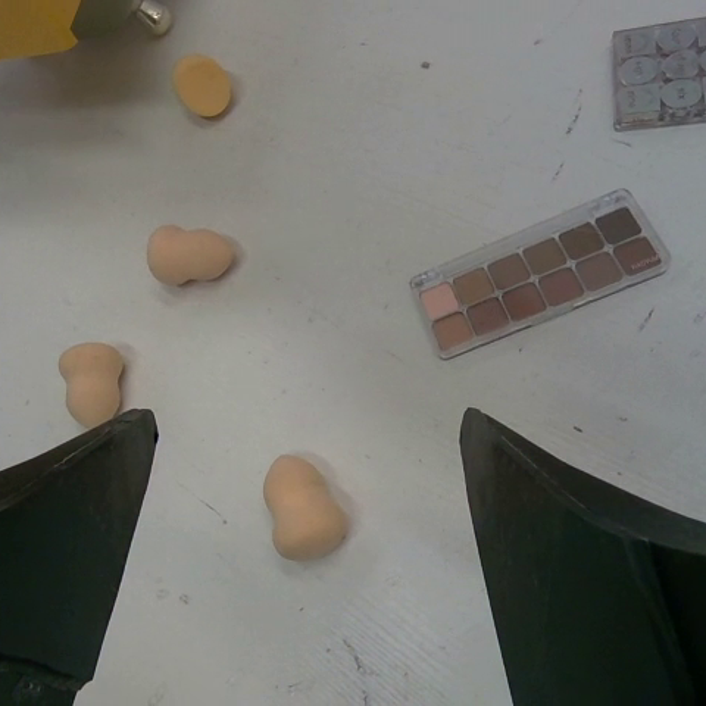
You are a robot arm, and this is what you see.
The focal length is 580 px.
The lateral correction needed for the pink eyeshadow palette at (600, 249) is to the right.
